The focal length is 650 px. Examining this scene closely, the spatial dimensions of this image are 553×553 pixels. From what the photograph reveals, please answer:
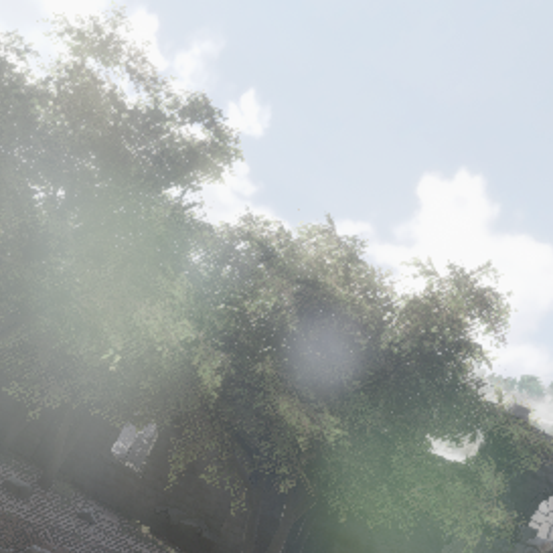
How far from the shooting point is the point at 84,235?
16.7 meters

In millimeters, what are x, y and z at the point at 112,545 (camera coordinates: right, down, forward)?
(-5038, 8241, 20074)

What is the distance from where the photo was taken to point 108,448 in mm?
28914

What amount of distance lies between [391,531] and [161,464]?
10784mm

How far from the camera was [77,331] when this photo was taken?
15601 mm

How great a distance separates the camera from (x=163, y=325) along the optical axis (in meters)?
14.8

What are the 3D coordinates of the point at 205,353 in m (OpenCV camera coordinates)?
(-1.65, 1.77, 15.02)

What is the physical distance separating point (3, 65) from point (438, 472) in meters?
15.1

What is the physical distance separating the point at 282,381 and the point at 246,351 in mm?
3442

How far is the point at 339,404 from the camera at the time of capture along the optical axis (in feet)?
55.3

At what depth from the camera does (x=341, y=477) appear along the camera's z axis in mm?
16799

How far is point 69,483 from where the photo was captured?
2796cm

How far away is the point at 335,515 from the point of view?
29.3m

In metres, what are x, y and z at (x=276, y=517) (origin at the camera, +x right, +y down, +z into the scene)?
(-0.02, 10.61, 28.97)

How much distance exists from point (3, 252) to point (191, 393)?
639cm

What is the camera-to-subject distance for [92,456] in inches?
1129

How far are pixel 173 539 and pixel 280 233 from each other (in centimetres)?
1713
